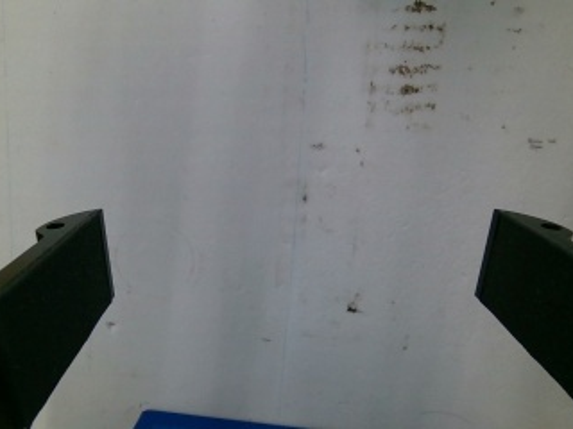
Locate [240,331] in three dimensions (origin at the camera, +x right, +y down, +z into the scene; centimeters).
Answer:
(-2.9, 7.5, 24.6)

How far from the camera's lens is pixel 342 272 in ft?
0.797

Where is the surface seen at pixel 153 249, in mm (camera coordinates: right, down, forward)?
(-83, 22, 237)

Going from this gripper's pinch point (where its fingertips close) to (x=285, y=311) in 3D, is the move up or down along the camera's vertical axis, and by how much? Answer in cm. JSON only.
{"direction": "down", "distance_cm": 5.9}

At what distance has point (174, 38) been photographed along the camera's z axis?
220mm

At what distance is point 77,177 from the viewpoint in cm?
22.9

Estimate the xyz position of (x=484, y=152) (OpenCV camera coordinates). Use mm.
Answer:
(116, -36, 236)

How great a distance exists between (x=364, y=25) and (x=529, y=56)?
0.095 m

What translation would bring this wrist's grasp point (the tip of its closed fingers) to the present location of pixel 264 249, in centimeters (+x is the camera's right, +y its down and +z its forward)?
(-1.6, 1.9, 12.7)

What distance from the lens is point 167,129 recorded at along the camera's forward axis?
0.227 metres

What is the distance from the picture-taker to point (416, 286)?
24.6cm

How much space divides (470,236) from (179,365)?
0.653 ft

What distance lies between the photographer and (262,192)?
0.234 m

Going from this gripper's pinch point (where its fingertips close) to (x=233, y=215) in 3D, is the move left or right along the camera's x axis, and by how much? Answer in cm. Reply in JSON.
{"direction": "left", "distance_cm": 3.5}

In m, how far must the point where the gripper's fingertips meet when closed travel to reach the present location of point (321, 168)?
0.126

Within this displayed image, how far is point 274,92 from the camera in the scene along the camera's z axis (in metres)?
0.226

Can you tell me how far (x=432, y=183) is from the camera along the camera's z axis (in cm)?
23.7

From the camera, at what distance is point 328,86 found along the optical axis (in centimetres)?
22.7

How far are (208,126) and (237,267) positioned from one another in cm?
8.7

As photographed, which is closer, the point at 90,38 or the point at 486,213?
the point at 90,38

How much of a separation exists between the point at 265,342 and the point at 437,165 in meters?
0.151

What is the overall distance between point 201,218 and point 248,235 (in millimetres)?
30

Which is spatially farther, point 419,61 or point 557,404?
point 557,404

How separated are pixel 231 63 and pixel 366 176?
0.103m

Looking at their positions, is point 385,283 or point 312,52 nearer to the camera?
point 312,52
